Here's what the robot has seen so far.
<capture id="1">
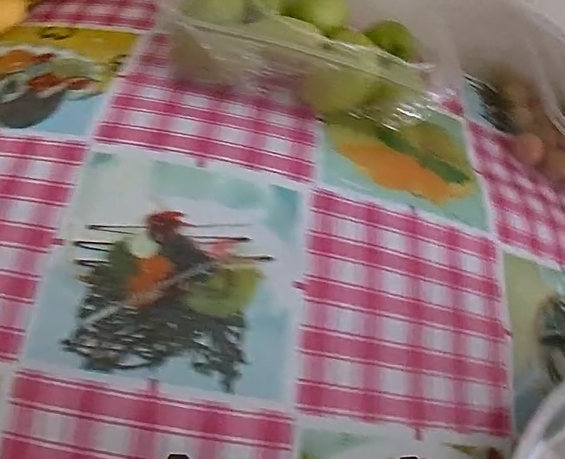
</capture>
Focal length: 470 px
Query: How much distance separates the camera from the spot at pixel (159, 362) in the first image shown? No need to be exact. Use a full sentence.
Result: Looking through the camera, the spot at pixel (159, 362) in the first image shown is about 19 centimeters away.
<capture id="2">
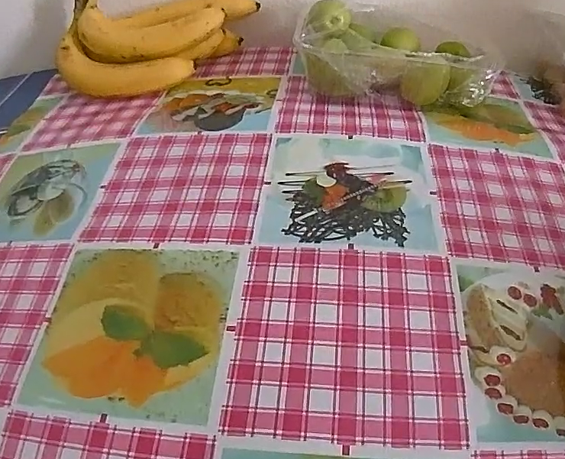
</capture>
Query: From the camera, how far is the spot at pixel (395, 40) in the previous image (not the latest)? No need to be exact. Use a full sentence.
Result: Seen from the camera, the spot at pixel (395, 40) in the previous image (not the latest) lies at a depth of 32 centimeters.
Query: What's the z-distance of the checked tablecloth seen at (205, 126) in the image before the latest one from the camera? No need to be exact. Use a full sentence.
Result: The checked tablecloth seen at (205, 126) in the image before the latest one sits 27 centimeters from the camera.
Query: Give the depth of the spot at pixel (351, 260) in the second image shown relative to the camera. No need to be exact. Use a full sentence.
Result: Relative to the camera, the spot at pixel (351, 260) in the second image shown sits at a depth of 28 centimeters.
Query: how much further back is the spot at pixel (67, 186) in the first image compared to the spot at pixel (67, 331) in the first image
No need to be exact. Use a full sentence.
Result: The spot at pixel (67, 186) in the first image is farther from the camera than the spot at pixel (67, 331) in the first image by 4 centimeters.
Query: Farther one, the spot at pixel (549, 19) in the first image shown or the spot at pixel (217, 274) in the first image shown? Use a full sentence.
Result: Between the spot at pixel (549, 19) in the first image shown and the spot at pixel (217, 274) in the first image shown, the greater distance from the camera belongs to the spot at pixel (549, 19) in the first image shown.
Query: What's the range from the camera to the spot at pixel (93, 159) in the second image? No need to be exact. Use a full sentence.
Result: The spot at pixel (93, 159) in the second image sits 38 centimeters from the camera.
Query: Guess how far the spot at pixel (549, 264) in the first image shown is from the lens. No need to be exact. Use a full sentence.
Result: Relative to the camera, the spot at pixel (549, 264) in the first image shown sits at a depth of 29 centimeters.
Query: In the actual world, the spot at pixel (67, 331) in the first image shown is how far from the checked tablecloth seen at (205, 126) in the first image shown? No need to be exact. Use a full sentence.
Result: The Euclidean distance from the spot at pixel (67, 331) in the first image shown to the checked tablecloth seen at (205, 126) in the first image shown measures 14 centimeters.
